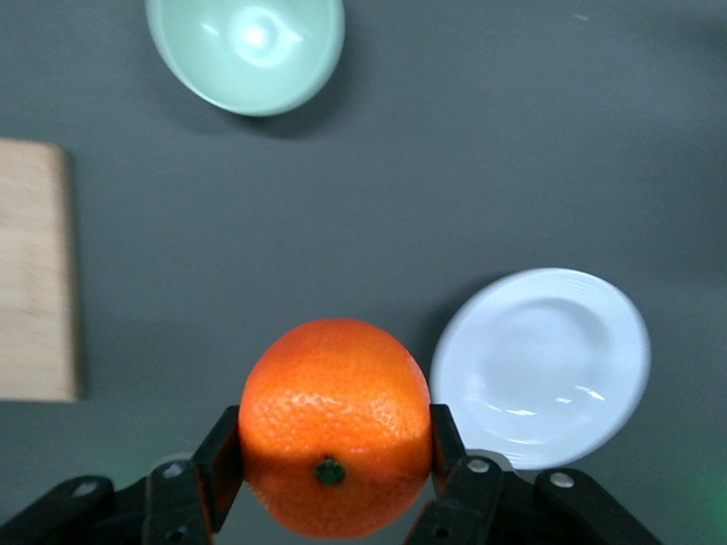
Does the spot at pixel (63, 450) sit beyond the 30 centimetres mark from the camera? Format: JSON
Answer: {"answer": true}
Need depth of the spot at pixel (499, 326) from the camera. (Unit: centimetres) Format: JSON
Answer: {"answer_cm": 43.6}
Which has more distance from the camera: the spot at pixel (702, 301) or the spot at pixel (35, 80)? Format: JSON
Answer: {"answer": "spot at pixel (702, 301)"}
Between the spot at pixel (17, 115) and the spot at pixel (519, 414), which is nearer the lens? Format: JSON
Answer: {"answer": "spot at pixel (17, 115)"}
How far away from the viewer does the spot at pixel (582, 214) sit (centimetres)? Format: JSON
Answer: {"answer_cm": 43.2}
